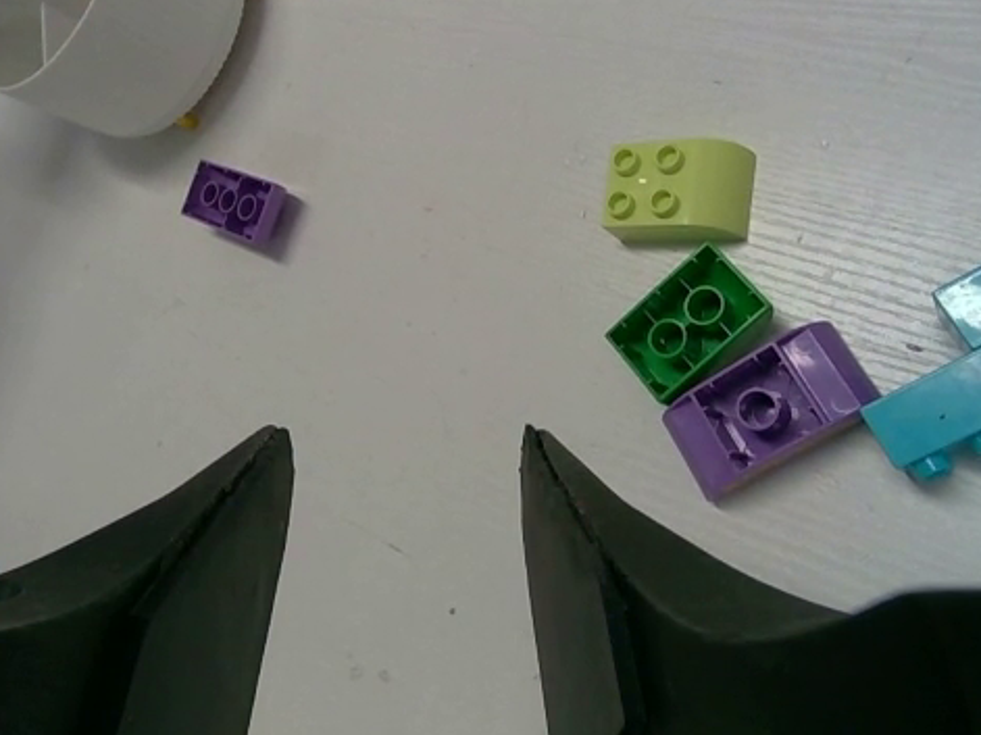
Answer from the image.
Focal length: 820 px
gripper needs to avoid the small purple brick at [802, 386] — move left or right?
Left.
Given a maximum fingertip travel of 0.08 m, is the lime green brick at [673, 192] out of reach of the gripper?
Yes.
